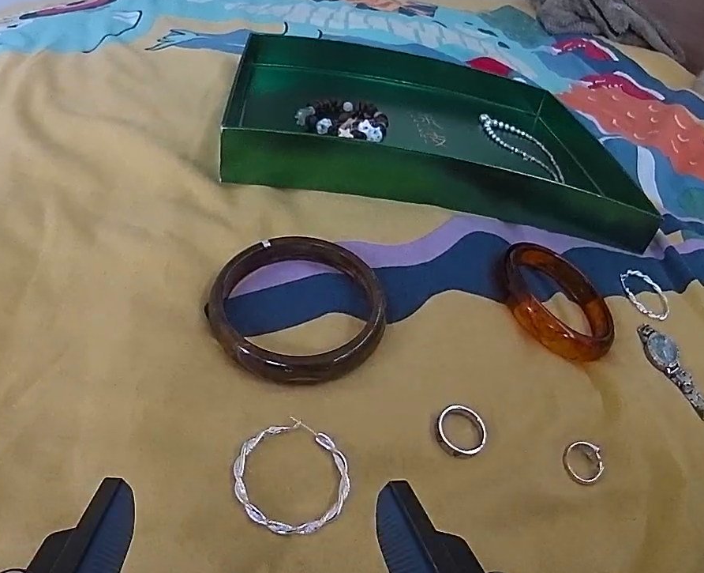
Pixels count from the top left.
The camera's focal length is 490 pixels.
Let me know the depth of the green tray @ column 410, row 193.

278 mm

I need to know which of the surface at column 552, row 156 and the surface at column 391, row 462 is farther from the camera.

the surface at column 552, row 156

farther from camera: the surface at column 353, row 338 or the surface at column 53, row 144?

the surface at column 53, row 144

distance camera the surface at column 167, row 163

273 mm

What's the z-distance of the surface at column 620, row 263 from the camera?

296 mm

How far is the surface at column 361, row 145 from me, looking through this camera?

256 mm

